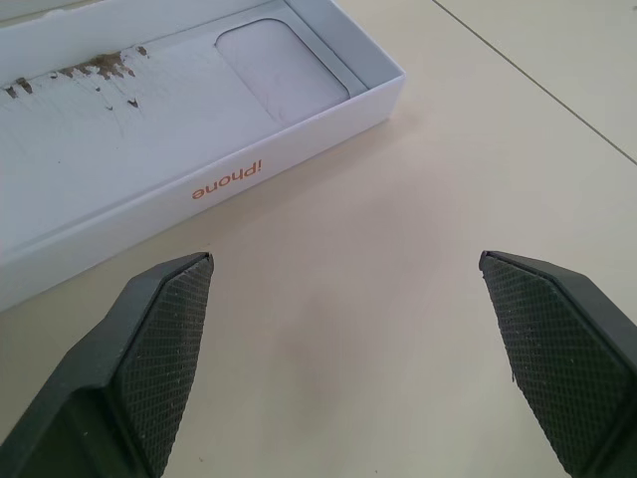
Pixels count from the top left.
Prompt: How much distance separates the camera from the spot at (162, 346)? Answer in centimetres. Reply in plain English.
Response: From where the picture was taken, the spot at (162, 346) is about 6.9 centimetres away.

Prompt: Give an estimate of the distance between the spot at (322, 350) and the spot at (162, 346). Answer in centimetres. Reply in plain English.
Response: The 3D distance between the spot at (322, 350) and the spot at (162, 346) comes to 8.3 centimetres.

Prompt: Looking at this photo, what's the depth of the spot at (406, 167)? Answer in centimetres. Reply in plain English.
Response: The distance between the camera and the spot at (406, 167) comes out to 19.4 centimetres.

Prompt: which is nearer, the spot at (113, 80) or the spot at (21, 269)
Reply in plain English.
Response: Between the spot at (113, 80) and the spot at (21, 269), the one that comes first in depth is the spot at (21, 269).

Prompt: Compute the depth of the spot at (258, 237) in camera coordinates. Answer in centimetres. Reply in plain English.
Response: Looking through the camera, the spot at (258, 237) is about 16.5 centimetres away.

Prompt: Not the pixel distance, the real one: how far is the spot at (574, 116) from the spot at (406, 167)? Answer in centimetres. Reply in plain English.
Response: The actual distance between the spot at (574, 116) and the spot at (406, 167) is close to 12.1 centimetres.

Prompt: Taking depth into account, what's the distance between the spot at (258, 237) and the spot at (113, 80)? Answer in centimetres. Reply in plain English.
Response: The spot at (113, 80) lies at a distance from the spot at (258, 237) of about 11.3 centimetres.

